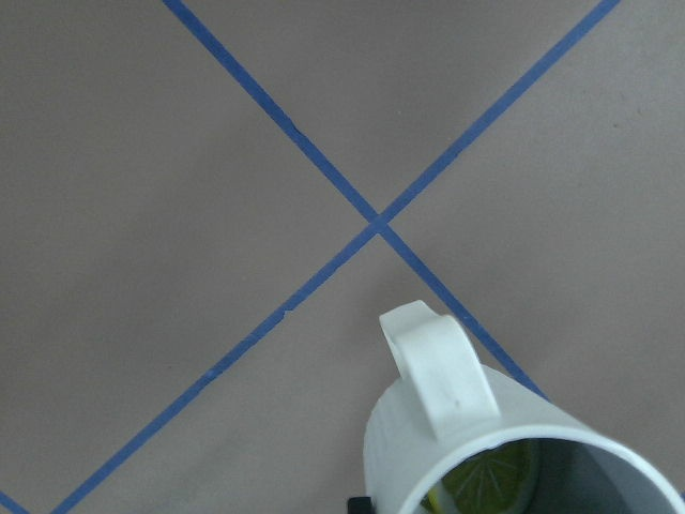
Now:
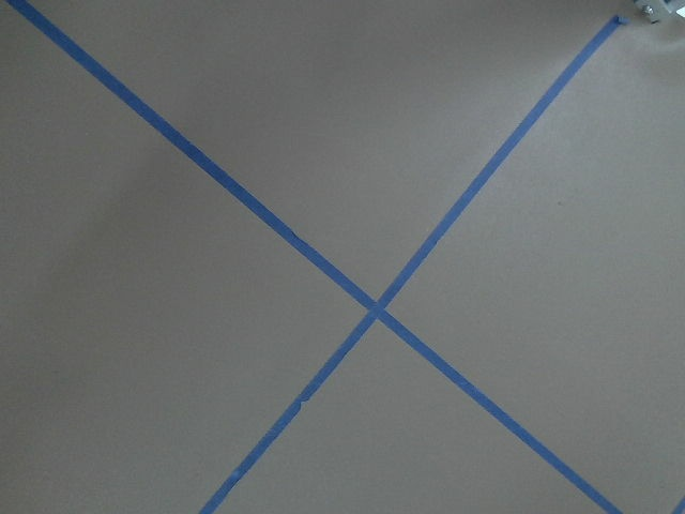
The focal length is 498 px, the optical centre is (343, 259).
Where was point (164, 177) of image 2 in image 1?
[155, 44]
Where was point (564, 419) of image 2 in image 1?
[577, 373]
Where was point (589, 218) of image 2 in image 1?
[649, 149]
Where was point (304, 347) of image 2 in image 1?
[294, 253]
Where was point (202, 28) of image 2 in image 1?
out of view
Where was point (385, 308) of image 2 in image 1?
[388, 223]
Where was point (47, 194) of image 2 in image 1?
[31, 51]
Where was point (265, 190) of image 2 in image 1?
[267, 70]
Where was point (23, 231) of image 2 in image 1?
[5, 90]
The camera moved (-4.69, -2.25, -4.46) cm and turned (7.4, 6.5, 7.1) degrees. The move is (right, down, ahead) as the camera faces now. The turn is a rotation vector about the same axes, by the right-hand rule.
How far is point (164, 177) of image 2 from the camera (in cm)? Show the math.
Same point in image 1: (155, 44)
Lens distortion: small
Without the rotation = (155, 44) rotated by (-7.4, -6.5, -7.1) degrees = (75, 136)
Shift in x = 75 - 164 = -89 px
Pixels from centre = 75 - 343 = -268 px
Depth = (focal length * move right - pixels from centre * move ahead) / shift = (498 * (-4.69) - (-268) * (-4.46)) / (-89) = (-2335.62 - 1195.28) / (-89) = -3530.9 / (-89) = 39.7 cm
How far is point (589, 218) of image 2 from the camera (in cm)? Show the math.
Same point in image 1: (649, 149)
Lens distortion: small
Without the rotation = (649, 149) rotated by (-7.4, -6.5, -7.1) degrees = (560, 189)
Shift in x = 560 - 589 = -29 px
Pixels from centre = 560 - 343 = 217 px
Depth = (focal length * move right - pixels from centre * move ahead) / shift = (498 * (-4.69) - 217 * (-4.46)) / (-29) = (-2335.62 - (-967.82)) / (-29) = -1367.8 / (-29) = 47.2 cm
